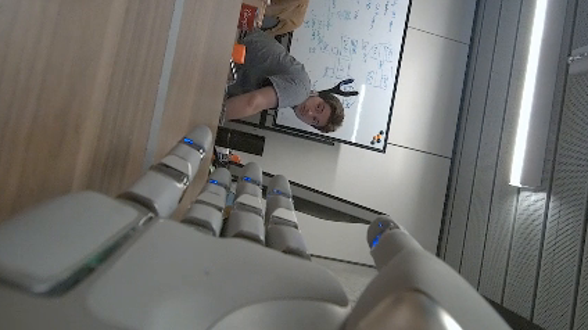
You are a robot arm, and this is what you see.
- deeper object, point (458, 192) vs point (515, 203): point (458, 192)
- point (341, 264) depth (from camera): 7.3 feet
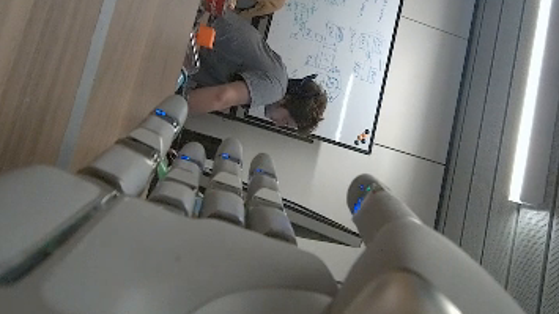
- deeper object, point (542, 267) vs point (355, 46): point (355, 46)
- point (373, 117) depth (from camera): 6.8 feet
